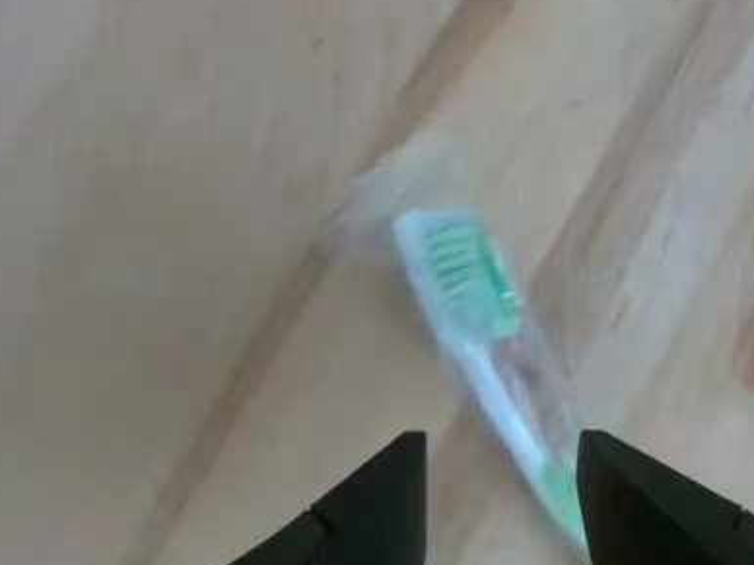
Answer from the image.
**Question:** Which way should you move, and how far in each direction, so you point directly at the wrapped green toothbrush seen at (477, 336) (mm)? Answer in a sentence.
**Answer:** Move the gripper 2 mm left and 8 mm up.

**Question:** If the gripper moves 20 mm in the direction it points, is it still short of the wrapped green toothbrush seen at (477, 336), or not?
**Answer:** yep

